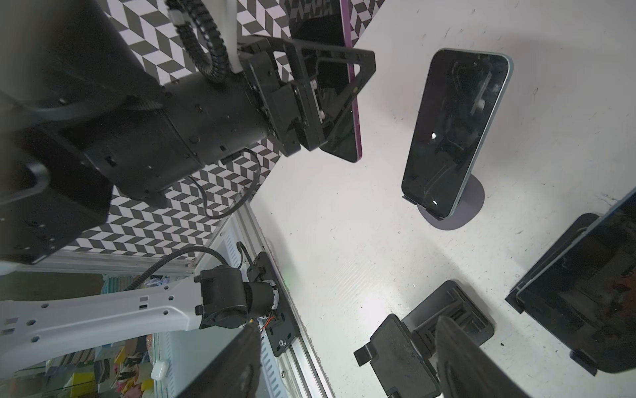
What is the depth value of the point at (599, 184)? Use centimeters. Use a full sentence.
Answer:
Measured from the camera, the point at (599, 184) is 23.0 cm away.
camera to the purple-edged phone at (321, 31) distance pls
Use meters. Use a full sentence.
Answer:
The purple-edged phone at (321, 31) has a depth from the camera of 0.178 m.
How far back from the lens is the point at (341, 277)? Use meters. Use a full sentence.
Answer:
In this image, the depth of the point at (341, 277) is roughly 0.379 m.
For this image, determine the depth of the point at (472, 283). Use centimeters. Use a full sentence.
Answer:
In this image, the depth of the point at (472, 283) is roughly 27.3 cm.
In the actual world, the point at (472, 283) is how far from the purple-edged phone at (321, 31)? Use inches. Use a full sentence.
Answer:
Going straight from the point at (472, 283) to the purple-edged phone at (321, 31) covers 11.8 in.
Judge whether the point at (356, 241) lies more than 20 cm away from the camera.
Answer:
yes
